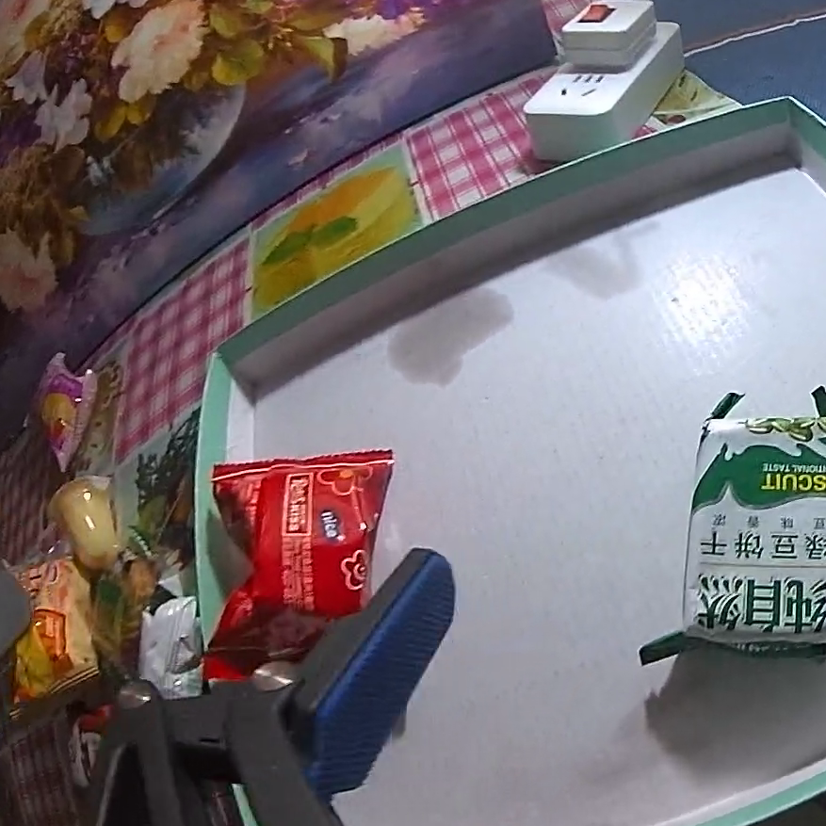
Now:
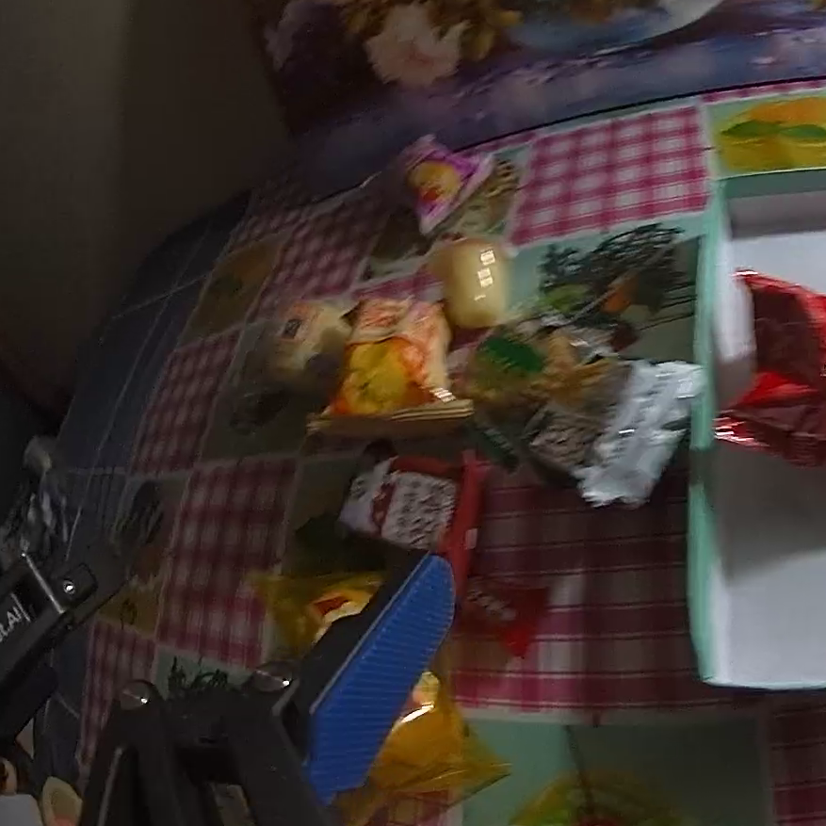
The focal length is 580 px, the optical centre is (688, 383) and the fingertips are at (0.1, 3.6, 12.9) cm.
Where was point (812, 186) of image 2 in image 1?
[294, 317]
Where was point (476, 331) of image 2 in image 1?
[99, 573]
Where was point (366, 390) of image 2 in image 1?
[29, 673]
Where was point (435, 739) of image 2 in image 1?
out of view
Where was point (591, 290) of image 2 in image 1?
[167, 500]
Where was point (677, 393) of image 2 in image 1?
[176, 634]
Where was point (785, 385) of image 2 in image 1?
[235, 610]
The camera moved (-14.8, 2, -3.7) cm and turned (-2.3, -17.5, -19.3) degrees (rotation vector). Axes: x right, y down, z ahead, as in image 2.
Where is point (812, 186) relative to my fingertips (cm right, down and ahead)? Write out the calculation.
Match in image 1: (294, 317)
Lens distortion: too large to triangulate
Depth ≈ 28.5 cm
Right of the camera ≈ 6.5 cm
Down from the camera ≈ -10.3 cm
From the fingertips = (right, down, depth) - fingertips = (6.5, -10.3, 28.5) - (0.1, 3.6, 12.9) = (6.4, -13.9, 15.6) cm
Would the fingertips close on that exact spot? no
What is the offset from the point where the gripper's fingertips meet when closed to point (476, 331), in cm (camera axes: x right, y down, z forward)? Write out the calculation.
Match in image 1: (99, 573)
Lens distortion: too large to triangulate
Depth ≈ 31.0 cm
Right of the camera ≈ -11.9 cm
Down from the camera ≈ -3.0 cm
From the fingertips = (right, down, depth) - fingertips = (-11.9, -3.0, 31.0) - (0.1, 3.6, 12.9) = (-12.0, -6.6, 18.1) cm
Would the fingertips close on that exact spot? no
